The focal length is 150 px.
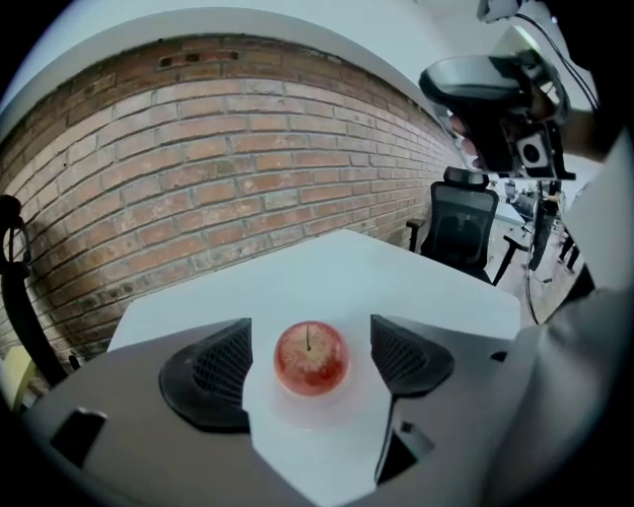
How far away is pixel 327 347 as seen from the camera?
5.07 inches

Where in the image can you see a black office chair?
(461, 226)

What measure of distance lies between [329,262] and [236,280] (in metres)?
0.24

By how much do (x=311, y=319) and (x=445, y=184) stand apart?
1.28 metres

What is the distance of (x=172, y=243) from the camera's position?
11.87 inches

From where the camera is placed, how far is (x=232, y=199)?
36.0 centimetres

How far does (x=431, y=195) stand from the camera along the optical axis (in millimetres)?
933

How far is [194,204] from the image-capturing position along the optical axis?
30.7 cm

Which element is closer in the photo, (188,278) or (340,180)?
(188,278)

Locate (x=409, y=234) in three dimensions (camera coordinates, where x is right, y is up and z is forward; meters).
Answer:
(0.671, 0.134, 1.013)

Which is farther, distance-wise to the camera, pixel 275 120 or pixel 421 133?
pixel 421 133

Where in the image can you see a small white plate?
[326,425]

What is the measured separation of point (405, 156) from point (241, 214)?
897mm

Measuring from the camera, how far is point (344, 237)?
0.53 m

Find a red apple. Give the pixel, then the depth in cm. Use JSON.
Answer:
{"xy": [310, 357], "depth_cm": 12.0}

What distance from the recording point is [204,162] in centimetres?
28.7

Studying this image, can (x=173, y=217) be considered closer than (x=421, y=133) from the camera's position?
Yes

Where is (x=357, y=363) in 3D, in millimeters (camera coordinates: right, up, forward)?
(55, -148, 177)

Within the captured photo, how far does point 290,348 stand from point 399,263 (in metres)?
0.34

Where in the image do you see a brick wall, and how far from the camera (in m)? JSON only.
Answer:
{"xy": [224, 164], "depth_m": 0.317}

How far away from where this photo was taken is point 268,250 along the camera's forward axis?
0.47 metres
